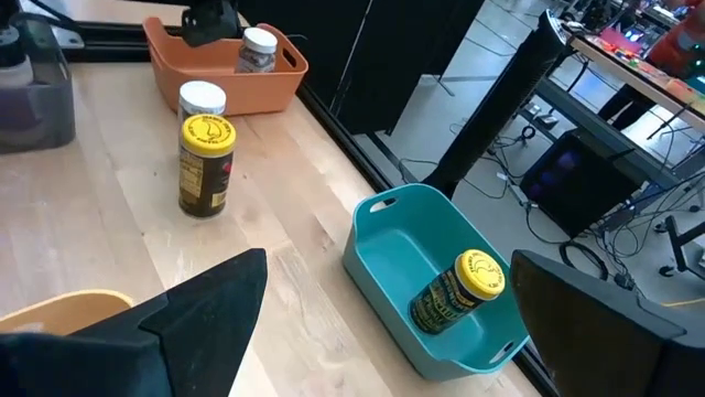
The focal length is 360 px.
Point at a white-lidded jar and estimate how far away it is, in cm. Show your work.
Position in the image: (258, 58)
Edge pixels: (254, 72), (259, 28)
Apparent span = √((259 - 254)² + (72 - 28)²) = 44 px
True span ≈ 5.9 cm
Depth = focal length × true span / apparent span = 360 × 5.9 / 44 = 48.3 cm
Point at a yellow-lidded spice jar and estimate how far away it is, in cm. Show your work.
Position in the image: (468, 285)
Edge pixels: (438, 274), (471, 310)
Apparent span = √((471 - 438)² + (310 - 274)²) = 49 px
True span ≈ 4.5 cm
Depth = focal length × true span / apparent span = 360 × 4.5 / 49 = 33.1 cm
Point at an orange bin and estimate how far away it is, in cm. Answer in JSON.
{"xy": [260, 93], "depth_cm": 51.1}
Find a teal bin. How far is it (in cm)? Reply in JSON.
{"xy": [412, 232], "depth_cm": 47.3}
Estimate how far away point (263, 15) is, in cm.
124.3
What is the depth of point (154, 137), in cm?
44.5
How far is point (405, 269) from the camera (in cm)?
44.6
